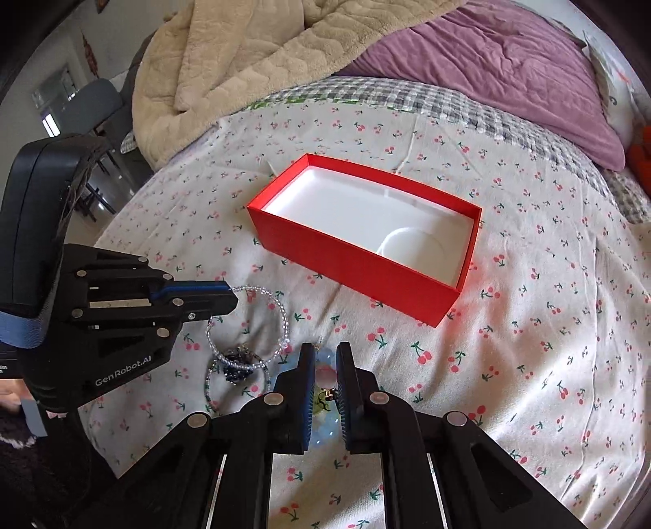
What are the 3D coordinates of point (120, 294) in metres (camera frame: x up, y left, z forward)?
(-0.005, 0.131, 0.119)

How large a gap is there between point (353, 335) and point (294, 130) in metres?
0.35

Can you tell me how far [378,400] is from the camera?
3.05 inches

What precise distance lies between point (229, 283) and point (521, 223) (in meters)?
0.31

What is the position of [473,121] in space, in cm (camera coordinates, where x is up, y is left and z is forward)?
(26.3, -23.5, 28.5)

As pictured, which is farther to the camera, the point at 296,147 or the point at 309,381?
the point at 296,147

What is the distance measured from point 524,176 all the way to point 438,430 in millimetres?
360

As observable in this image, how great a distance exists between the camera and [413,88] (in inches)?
13.74

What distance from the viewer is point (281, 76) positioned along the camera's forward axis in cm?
41.9

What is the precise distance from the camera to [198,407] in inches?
6.62

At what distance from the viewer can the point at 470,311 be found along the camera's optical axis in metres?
0.18

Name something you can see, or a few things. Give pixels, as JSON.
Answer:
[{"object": "beige blanket", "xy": [252, 53]}, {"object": "purple quilt", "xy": [488, 61]}, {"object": "clear necklace", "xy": [281, 313]}, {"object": "blue bracelet", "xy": [325, 368]}]

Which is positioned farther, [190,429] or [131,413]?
[131,413]

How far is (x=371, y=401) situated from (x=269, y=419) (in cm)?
3.4

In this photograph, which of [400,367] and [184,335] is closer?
[400,367]

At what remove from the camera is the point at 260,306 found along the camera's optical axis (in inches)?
8.26

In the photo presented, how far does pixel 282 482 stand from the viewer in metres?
0.13

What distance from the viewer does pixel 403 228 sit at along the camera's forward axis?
0.636 feet
